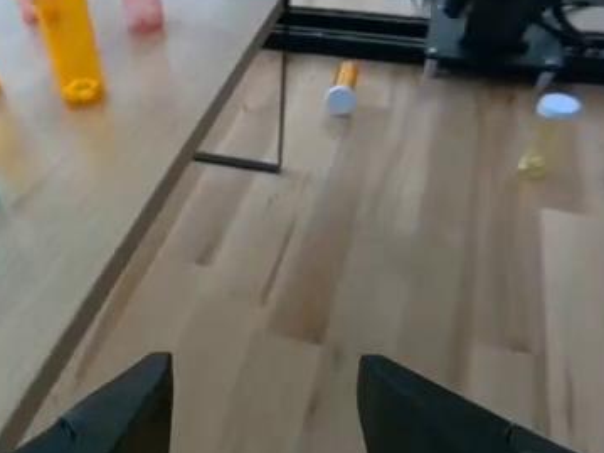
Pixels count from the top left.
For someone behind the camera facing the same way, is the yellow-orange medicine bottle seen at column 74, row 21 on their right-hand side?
No

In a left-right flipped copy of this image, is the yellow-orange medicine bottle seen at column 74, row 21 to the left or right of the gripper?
Right

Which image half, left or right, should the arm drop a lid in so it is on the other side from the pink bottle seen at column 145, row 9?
Right

